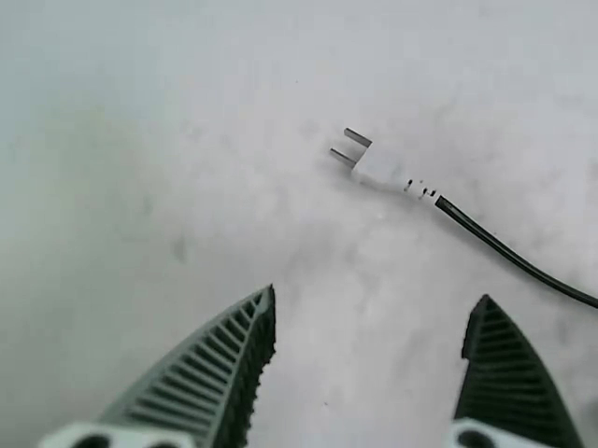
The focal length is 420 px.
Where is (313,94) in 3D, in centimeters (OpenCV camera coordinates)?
(1.1, -5.4, 18.5)

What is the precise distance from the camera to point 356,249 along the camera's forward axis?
0.17m

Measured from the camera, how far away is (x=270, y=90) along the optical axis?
187mm

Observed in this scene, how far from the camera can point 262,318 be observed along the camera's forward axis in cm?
11.2

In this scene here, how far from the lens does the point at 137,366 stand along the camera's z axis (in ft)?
0.53

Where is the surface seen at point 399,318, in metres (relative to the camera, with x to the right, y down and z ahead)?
(0.042, 0.038, 0.164)

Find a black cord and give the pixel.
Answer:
(378,167)

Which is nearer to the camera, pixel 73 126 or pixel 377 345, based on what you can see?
pixel 377 345

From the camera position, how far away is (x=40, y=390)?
0.16m

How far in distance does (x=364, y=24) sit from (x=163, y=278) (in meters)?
0.14

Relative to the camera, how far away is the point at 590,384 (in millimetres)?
157

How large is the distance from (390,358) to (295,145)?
0.09m

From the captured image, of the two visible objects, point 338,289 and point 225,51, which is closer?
point 338,289

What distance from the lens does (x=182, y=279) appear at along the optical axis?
16.9cm

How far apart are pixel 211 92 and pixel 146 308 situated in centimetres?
9.5

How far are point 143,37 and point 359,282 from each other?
145 mm

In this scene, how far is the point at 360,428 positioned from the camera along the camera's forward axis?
15.6 cm
